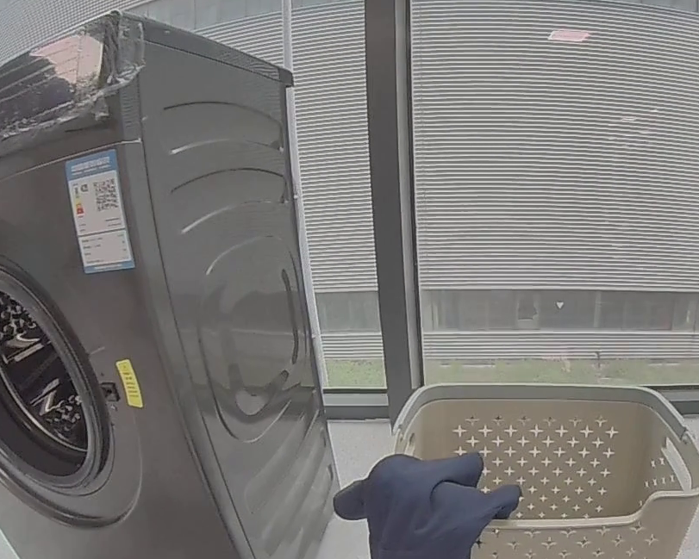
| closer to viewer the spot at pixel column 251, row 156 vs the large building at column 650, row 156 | the spot at pixel column 251, row 156 |
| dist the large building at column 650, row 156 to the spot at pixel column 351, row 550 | 1136 mm |
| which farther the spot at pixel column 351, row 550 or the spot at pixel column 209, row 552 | the spot at pixel column 351, row 550 |
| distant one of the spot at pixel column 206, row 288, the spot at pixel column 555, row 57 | the spot at pixel column 555, row 57 |
